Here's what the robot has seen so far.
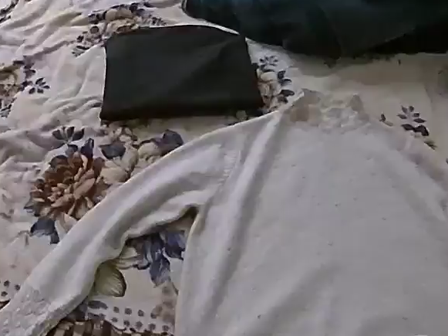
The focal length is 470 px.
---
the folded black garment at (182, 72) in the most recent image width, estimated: 300 millimetres
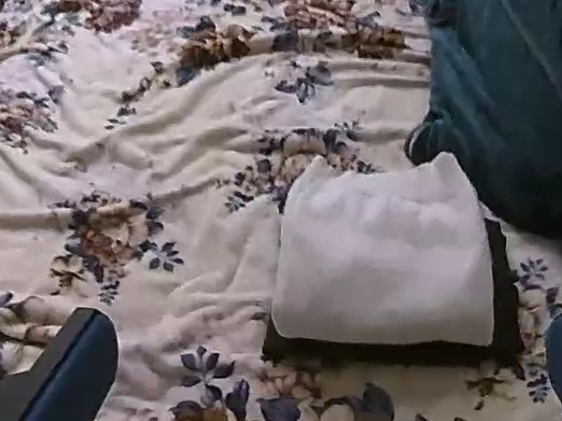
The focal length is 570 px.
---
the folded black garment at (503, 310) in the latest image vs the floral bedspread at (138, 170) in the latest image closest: the folded black garment
